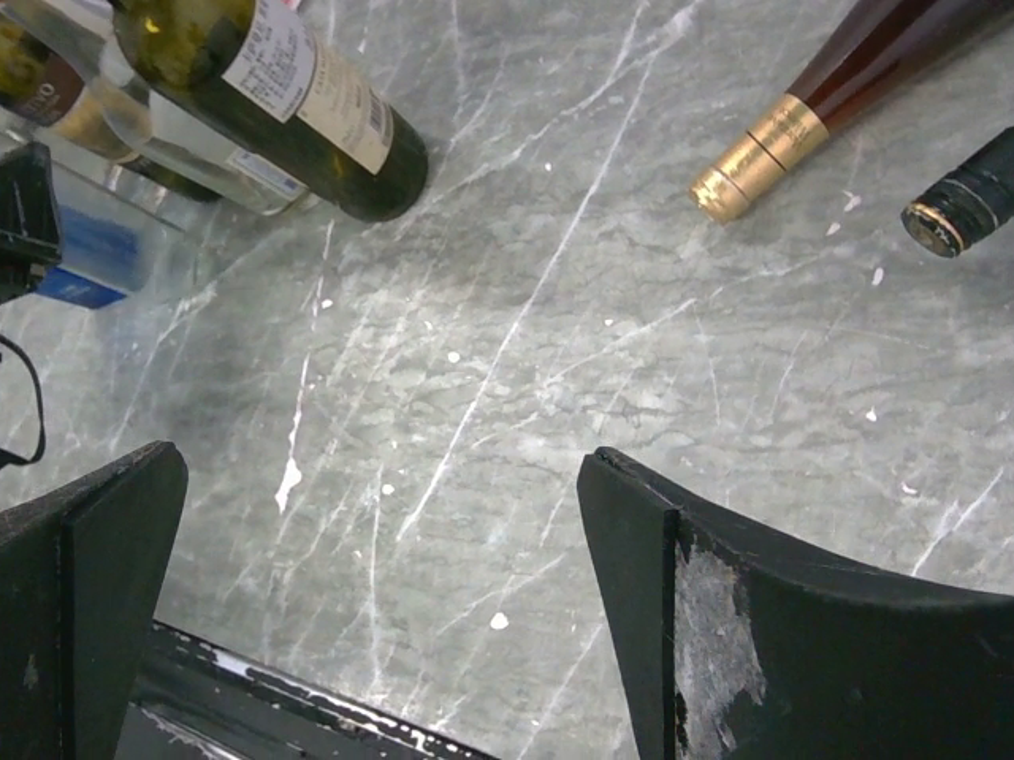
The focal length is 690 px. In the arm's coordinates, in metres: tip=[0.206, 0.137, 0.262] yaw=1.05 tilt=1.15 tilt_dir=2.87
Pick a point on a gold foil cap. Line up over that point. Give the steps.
Gold foil cap: pixel (788, 133)
Spot straight below the gripper: (635, 501)
Offset right in the picture ~ 0.092 m
Offset up in the picture ~ 0.168 m
Picture right, in the arm's axes = (cos(yaw), sin(yaw)) = (cos(1.05), sin(1.05)) = (0.498, 0.867)
Picture up, in the arm's axes = (-sin(yaw), cos(yaw)) = (-0.867, 0.498)
Move = offset right * picture right + offset up * picture up = 0.092 * (0.498, 0.867) + 0.168 * (-0.867, 0.498) = (-0.100, 0.163) m
New position = tip + move = (0.206, 0.137) + (-0.100, 0.163) = (0.106, 0.300) m
Length of the move = sqrt((-0.100)**2 + 0.163**2) = 0.191 m
Lined up before moving (within 0.02 m)? 0.191 >= 0.02, so no
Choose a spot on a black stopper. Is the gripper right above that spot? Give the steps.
Black stopper: pixel (1013, 173)
Spot straight below the gripper: (635, 501)
Offset right in the picture ~ 0.163 m
Offset up in the picture ~ 0.119 m
Picture right, in the arm's axes = (cos(yaw), sin(yaw)) = (cos(1.05), sin(1.05)) = (0.498, 0.867)
Picture up, in the arm's axes = (-sin(yaw), cos(yaw)) = (-0.867, 0.498)
Move = offset right * picture right + offset up * picture up = 0.163 * (0.498, 0.867) + 0.119 * (-0.867, 0.498) = (-0.022, 0.201) m
New position = tip + move = (0.206, 0.137) + (-0.022, 0.201) = (0.184, 0.338) m
Length of the move = sqrt((-0.022)**2 + 0.201**2) = 0.202 m
Lined up (within 0.02 m)? 0.202 >= 0.02, so no
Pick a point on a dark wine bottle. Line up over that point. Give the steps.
Dark wine bottle: pixel (895, 35)
Spot straight below the gripper: (635, 501)
Offset right in the picture ~ 0.137 m
Offset up in the picture ~ 0.199 m
Picture right, in the arm's axes = (cos(yaw), sin(yaw)) = (cos(1.05), sin(1.05)) = (0.498, 0.867)
Picture up, in the arm's axes = (-sin(yaw), cos(yaw)) = (-0.867, 0.498)
Move = offset right * picture right + offset up * picture up = 0.137 * (0.498, 0.867) + 0.199 * (-0.867, 0.498) = (-0.104, 0.218) m
New position = tip + move = (0.206, 0.137) + (-0.104, 0.218) = (0.102, 0.355) m
Length of the move = sqrt((-0.104)**2 + 0.218**2) = 0.242 m
Lined up before moving (within 0.02 m)? 0.242 >= 0.02, so no
